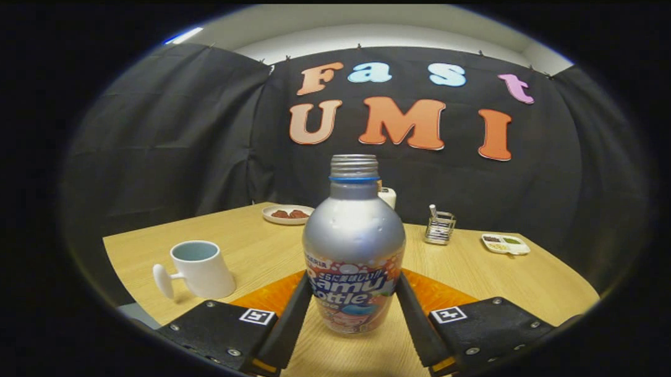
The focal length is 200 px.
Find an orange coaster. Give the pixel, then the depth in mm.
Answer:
(441,294), 89 mm

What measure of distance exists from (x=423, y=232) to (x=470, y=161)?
14.63 inches

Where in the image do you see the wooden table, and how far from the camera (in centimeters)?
[255, 243], 43.2 centimeters

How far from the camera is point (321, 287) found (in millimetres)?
109

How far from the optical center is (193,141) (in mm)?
700

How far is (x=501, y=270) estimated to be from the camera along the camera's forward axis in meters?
0.301

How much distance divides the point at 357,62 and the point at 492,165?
2.488 feet

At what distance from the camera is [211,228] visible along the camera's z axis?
1.575 feet

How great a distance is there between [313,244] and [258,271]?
0.276m

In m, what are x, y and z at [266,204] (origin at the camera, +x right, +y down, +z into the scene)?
(-0.303, 0.076, 0.854)

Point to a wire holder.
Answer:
[440,228]

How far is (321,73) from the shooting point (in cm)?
81.6

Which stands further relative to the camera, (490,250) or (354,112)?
(354,112)

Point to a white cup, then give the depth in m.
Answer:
(201, 269), 0.178 m

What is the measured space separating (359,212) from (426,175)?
2.328 feet

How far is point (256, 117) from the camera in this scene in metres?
0.940

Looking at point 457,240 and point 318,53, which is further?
point 318,53

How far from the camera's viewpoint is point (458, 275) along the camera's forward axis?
0.308 metres

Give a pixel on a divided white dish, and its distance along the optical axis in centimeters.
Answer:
(504, 243), 43.9 centimeters

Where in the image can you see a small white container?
(388, 198)

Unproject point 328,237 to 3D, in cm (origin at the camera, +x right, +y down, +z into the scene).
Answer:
(-0.4, 2.8, 10.1)

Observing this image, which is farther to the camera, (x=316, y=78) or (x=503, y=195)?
(x=316, y=78)

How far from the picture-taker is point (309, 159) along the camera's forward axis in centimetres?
90.5
